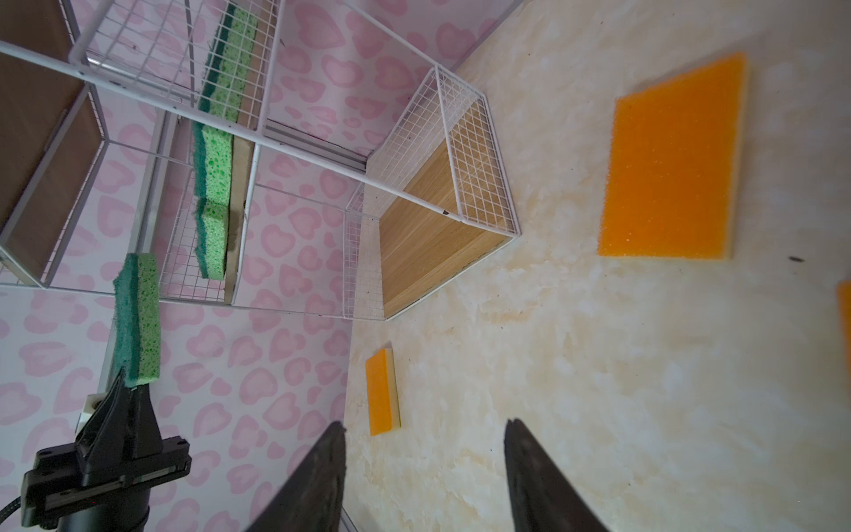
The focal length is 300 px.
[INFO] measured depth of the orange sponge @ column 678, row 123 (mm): 193
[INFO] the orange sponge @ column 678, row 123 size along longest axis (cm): 11
